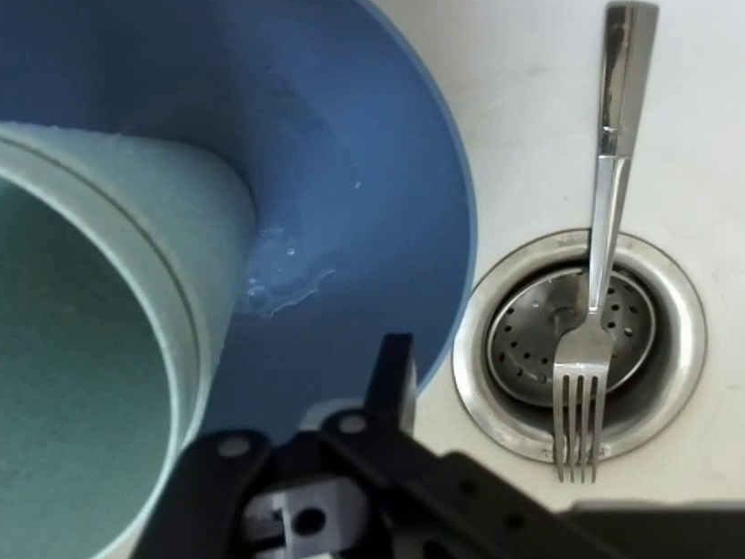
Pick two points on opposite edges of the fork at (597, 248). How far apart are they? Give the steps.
Physical span ≈ 21.3 cm
Opposite edges: (568, 470), (630, 1)
Span in pixels = √((630 − 568)² + (470 − 1)²) = 473 px
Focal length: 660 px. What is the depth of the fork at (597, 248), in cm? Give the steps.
Depth = focal length × physical span / span in pixels = 660 × 21.3 / 473 = 29.7 cm
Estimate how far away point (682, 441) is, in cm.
32.0
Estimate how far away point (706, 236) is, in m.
0.282
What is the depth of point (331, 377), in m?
0.270
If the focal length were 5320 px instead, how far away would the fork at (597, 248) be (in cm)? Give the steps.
Depth = focal length × physical span / span in pixels = 5320 × 21.3 / 473 = 239.6 cm
